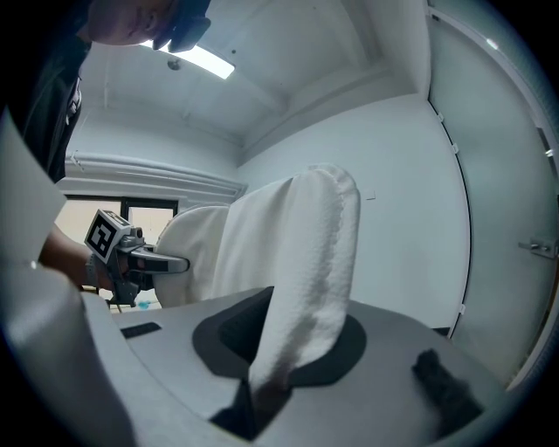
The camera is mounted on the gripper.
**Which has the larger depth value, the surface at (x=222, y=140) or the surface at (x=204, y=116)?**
Probably the surface at (x=222, y=140).

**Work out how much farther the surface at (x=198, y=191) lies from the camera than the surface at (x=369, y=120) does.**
1.10 meters farther.

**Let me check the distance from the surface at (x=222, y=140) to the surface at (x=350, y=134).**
Close to 2.54 meters.

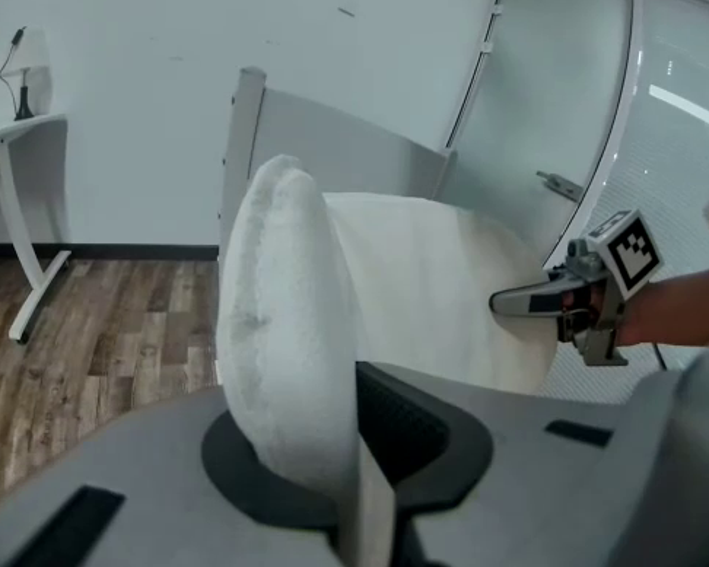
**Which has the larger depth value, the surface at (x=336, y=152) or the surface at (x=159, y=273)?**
Probably the surface at (x=159, y=273).

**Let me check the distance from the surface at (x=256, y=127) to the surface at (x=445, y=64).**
Close to 1.56 meters.

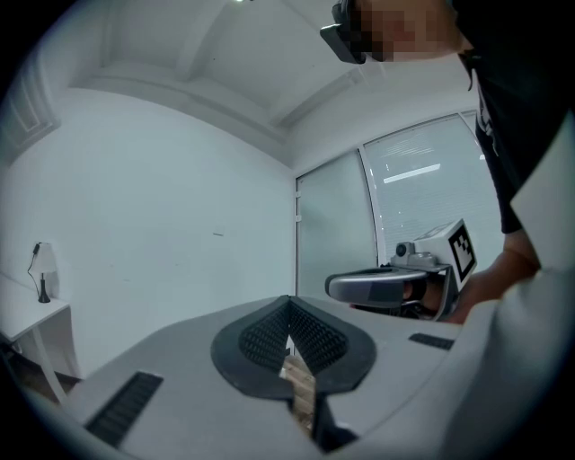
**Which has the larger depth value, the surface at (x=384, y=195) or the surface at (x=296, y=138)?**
Probably the surface at (x=296, y=138).

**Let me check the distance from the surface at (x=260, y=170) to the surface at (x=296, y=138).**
Close to 1.11 meters.

